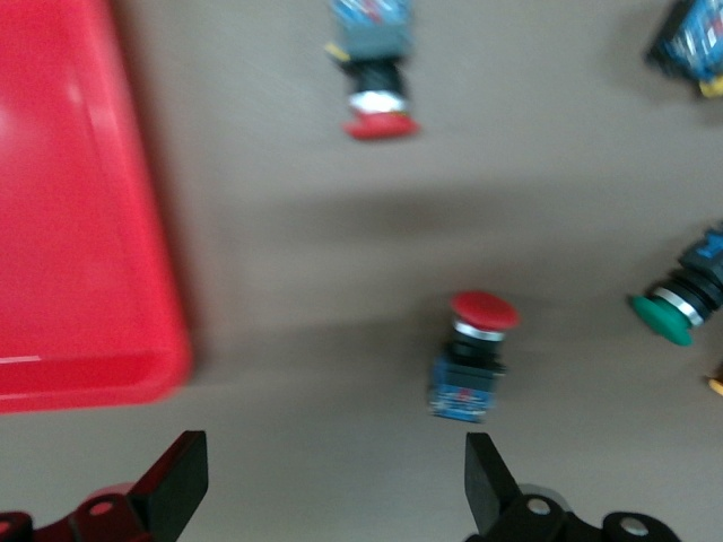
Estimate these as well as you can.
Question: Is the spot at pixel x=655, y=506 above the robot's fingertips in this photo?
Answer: No.

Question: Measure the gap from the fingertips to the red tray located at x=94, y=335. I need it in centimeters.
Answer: 21.5 centimeters.

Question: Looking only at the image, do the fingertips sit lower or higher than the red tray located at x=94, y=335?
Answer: Lower.

